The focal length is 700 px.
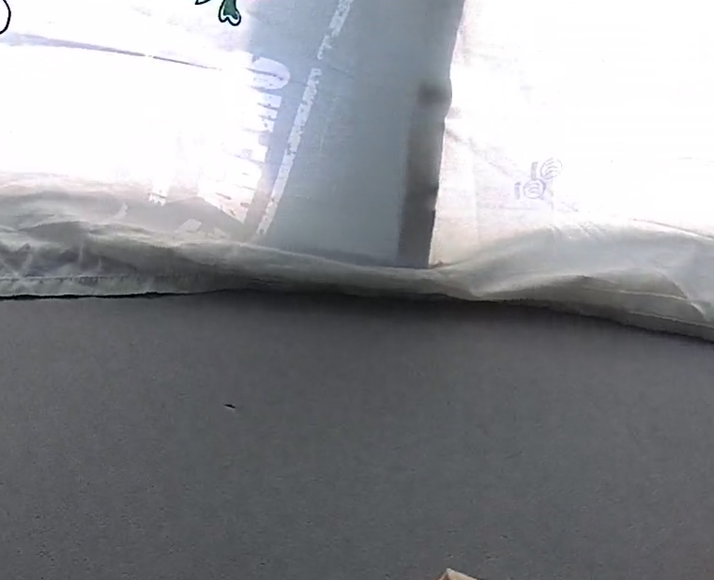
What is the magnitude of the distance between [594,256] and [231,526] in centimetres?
22.9

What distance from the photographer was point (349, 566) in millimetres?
218

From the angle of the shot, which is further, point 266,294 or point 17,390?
point 266,294

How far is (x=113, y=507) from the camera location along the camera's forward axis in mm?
235

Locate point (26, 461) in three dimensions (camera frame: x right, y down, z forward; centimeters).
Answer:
(-13.3, 5.9, 25.3)

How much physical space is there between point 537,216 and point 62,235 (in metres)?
0.24

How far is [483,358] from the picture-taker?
0.32 m

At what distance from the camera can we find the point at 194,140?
0.33 metres

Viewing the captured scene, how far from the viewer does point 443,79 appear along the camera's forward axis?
300 mm

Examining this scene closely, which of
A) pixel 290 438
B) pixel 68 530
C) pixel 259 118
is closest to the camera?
pixel 68 530

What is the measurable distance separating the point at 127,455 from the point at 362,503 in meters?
0.09

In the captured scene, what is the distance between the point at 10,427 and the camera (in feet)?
0.88

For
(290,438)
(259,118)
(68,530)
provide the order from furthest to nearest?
(259,118) > (290,438) > (68,530)

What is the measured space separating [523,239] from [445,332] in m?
0.07

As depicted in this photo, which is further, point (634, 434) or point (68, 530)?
point (634, 434)

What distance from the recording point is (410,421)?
278 millimetres

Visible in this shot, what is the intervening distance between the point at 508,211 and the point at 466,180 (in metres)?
0.03

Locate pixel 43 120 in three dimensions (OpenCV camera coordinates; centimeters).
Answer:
(-15.6, -9.3, 32.2)

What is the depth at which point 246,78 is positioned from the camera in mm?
308

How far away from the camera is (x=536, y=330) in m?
0.34

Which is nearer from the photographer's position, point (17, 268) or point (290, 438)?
point (290, 438)

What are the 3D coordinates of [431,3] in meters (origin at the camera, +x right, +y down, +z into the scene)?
(0.027, -0.124, 0.281)
